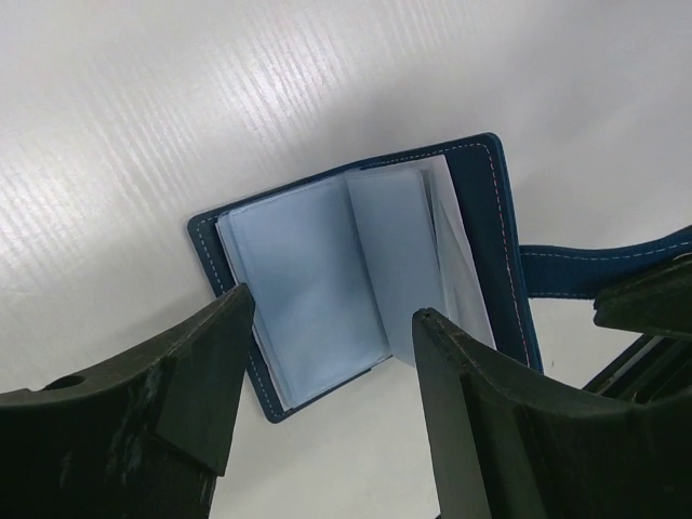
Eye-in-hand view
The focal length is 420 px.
1. Give the range difference of pixel <546, 302> relative to pixel <298, 442>. I need it in m.
My estimate is 0.057m.
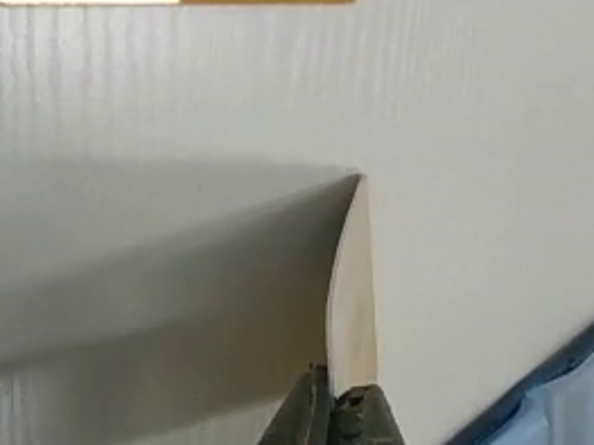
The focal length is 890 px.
2. Give the range difference of pixel <507, 371> relative to pixel <82, 46>. I need it in m.
My estimate is 0.120m.
